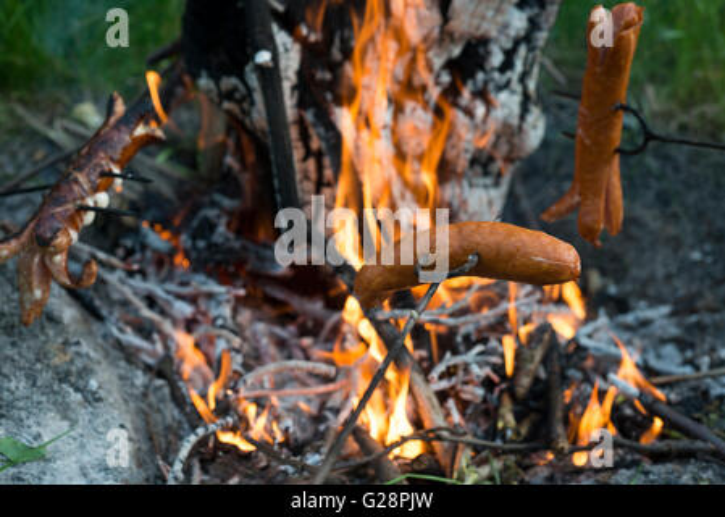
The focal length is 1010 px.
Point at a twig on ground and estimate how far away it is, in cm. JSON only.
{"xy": [294, 391], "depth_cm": 79.5}
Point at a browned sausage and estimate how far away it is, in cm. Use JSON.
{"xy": [491, 259], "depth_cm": 61.3}
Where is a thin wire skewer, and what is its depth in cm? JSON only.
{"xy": [385, 369], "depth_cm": 60.0}
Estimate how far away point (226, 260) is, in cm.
93.0
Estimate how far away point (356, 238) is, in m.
0.851
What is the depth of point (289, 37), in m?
0.787
